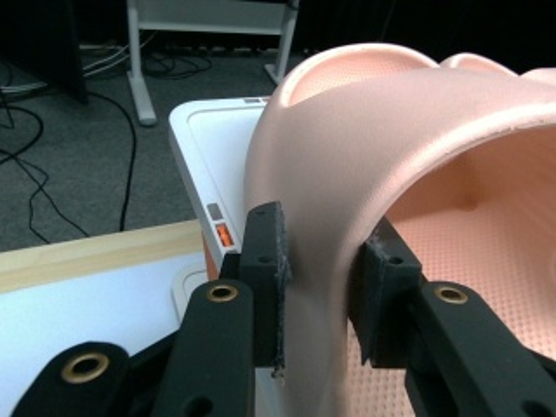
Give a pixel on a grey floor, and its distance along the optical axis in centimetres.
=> (23,174), 127.4 cm
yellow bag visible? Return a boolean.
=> False
